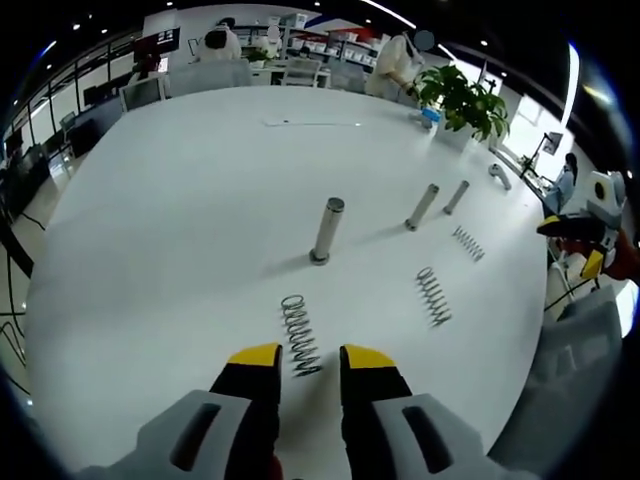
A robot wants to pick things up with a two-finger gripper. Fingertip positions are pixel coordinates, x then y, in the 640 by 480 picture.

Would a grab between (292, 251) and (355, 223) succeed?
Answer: Yes

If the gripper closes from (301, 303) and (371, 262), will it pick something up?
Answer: No

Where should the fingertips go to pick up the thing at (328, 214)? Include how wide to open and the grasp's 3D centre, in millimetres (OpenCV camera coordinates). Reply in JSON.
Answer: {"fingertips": [[310, 213], [341, 261]], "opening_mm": 49, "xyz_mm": [7, -10, 152]}

